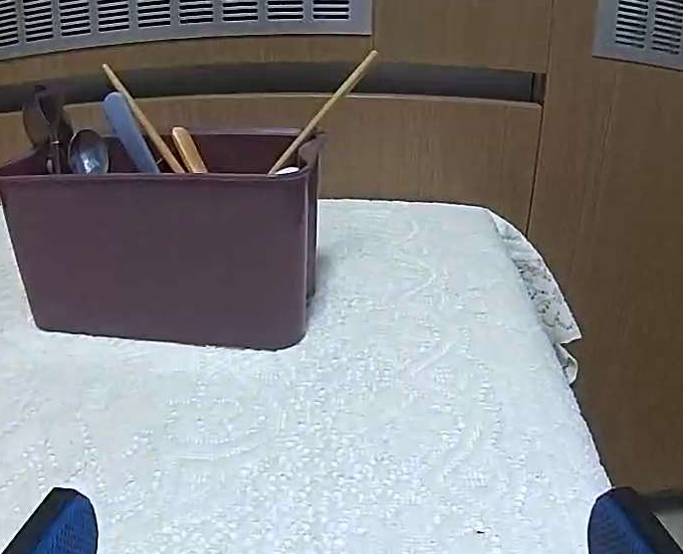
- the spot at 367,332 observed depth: 36.2cm
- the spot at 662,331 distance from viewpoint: 61.3cm
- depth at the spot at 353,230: 48.9cm
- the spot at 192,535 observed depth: 23.1cm
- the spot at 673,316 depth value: 60.3cm
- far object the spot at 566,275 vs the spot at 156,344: the spot at 566,275
